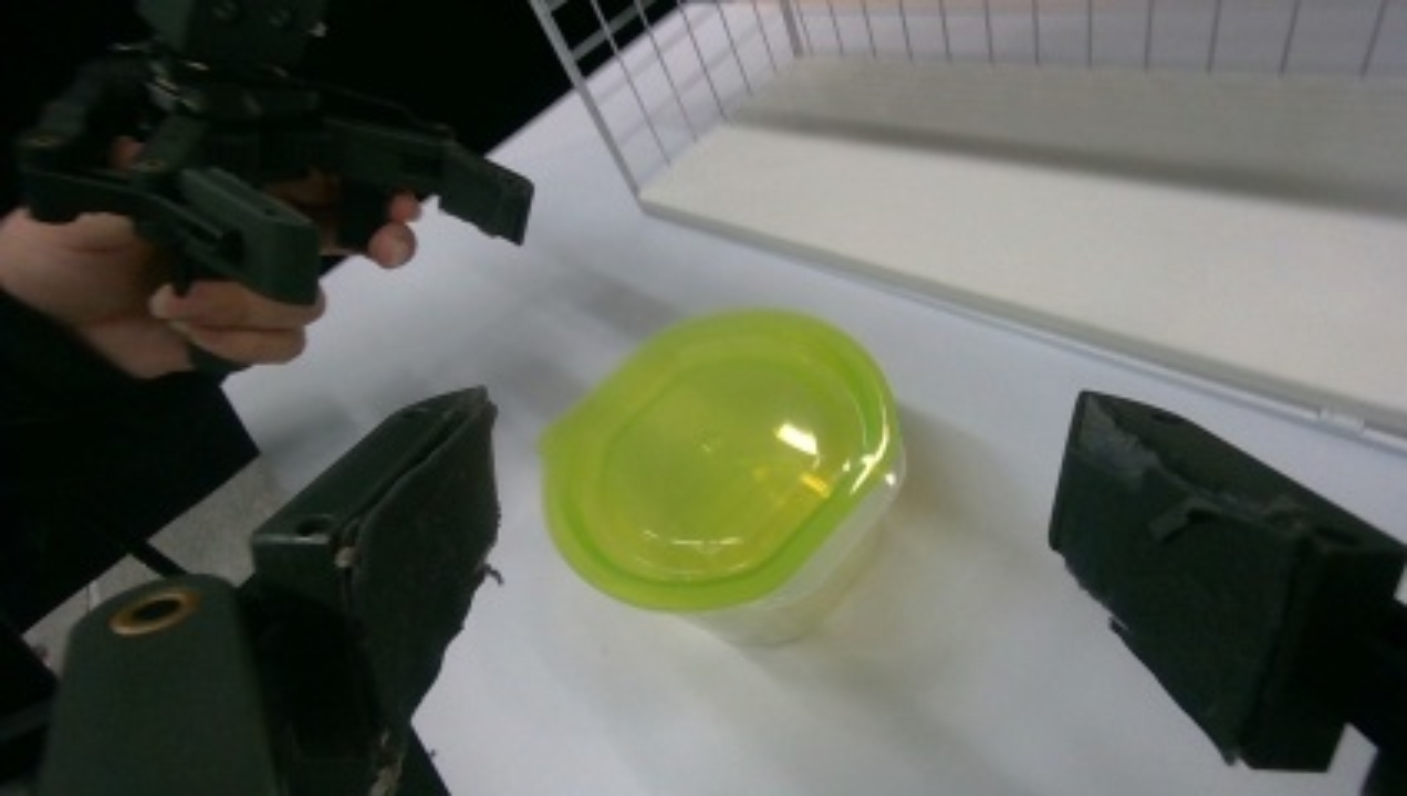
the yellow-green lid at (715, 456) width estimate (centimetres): 9.8
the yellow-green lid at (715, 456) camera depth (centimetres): 21.1
